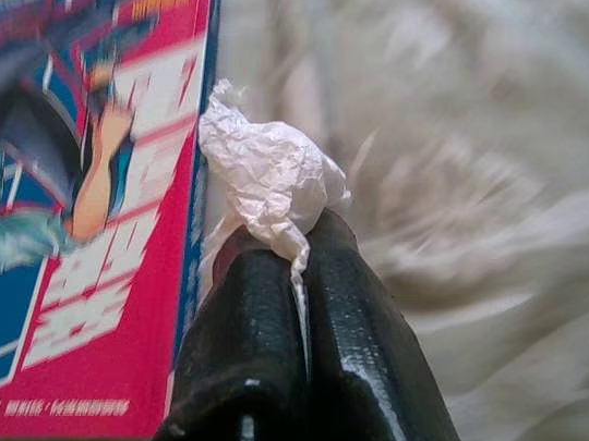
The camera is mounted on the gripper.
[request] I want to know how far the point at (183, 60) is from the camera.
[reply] 172 millimeters.
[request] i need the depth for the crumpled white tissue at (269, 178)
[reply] 102 millimeters.
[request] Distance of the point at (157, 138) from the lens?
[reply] 155 millimeters.
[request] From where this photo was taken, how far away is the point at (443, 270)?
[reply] 140 millimeters.
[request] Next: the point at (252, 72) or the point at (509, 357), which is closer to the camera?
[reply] The point at (509, 357).
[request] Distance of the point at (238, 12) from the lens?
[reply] 192 millimeters.
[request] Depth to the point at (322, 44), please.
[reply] 182 millimeters.
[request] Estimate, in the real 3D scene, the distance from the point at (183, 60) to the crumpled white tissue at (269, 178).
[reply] 96 millimeters.
